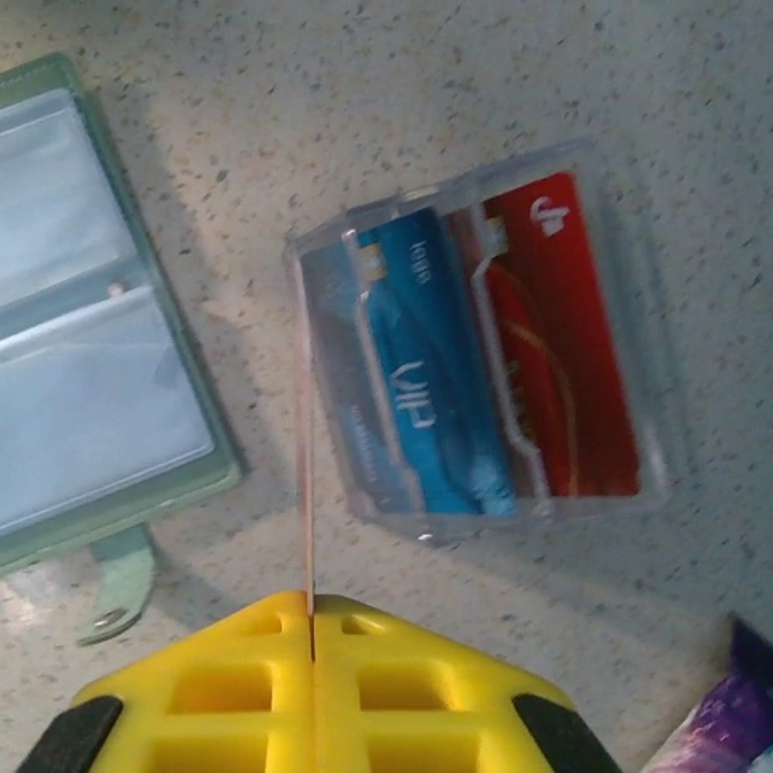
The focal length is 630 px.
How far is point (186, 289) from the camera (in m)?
0.224
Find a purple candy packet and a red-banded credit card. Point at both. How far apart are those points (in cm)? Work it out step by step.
Purple candy packet: pixel (756, 723), depth ~ 22.4 cm
Red-banded credit card: pixel (545, 282), depth ~ 17.4 cm
Gap in the image plane ~ 17.7 cm
Depth gap = 22.4 - 17.4 = 5.0 cm
Distance = sqrt(gap in the image plane**2 + depth gap**2) = sqrt(17.7**2 + 5.0**2) = 18.4 cm
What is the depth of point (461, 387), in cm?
18.5
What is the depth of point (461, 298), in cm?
17.9
